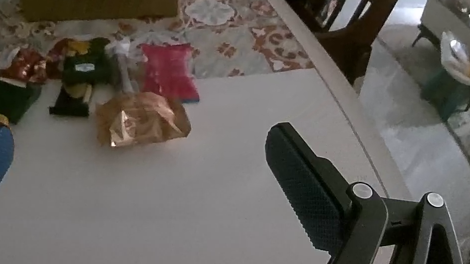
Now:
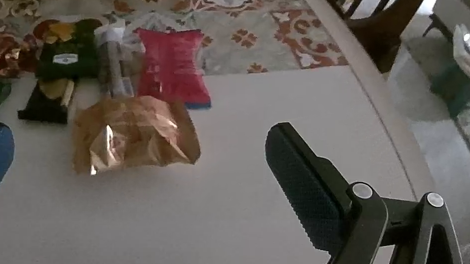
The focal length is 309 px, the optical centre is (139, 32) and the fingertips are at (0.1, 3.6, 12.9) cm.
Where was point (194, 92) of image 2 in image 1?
[186, 90]
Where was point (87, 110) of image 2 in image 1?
[104, 104]
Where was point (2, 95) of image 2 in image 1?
[33, 96]
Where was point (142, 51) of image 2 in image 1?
[145, 61]
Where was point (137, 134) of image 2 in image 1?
[145, 116]
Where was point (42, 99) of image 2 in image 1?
[68, 98]
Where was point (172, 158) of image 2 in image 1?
[171, 134]
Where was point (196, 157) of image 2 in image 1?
[188, 132]
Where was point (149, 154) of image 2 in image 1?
[154, 132]
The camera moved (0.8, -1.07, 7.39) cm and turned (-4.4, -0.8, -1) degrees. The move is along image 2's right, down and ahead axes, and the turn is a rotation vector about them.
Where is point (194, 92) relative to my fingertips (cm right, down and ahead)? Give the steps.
Same point in image 1: (186, 90)
Lens distortion: small
With the camera's turn undone = (186, 90) rotated by (4.4, 0.8, 1) degrees = (189, 67)
Parallax in y = 67 − 92 = -25 px
Pixels from centre = 67 − 32 = 35 px
Depth = (focal length × move down − pixels from centre × move ahead) ÷ parallax = (309 × (-1.07) − 35 × 7.39) ÷ (-25) = (-330.63 − 258.65) ÷ (-25) = -589.28 ÷ (-25) = 23.6 cm
Right of the camera ≈ 4.3 cm
Down from the camera ≈ 4.7 cm
Offset = (right, down, depth) − fingertips = (4.3, 4.7, 23.6) − (0.1, 3.6, 12.9) = (4.2, 1.1, 10.7) cm
If I closed now, would that point be between the fingertips? no
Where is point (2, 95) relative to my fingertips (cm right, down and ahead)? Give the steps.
Same point in image 1: (33, 96)
Lens distortion: too large to triangulate
Estimated depth ≈ 23.8 cm
Right of the camera ≈ -11.6 cm
Down from the camera ≈ 5.3 cm
Offset = (right, down, depth) − fingertips = (-11.6, 5.3, 23.8) − (0.1, 3.6, 12.9) = (-11.7, 1.7, 10.9) cm
If I closed now, would that point be between the fingertips? no
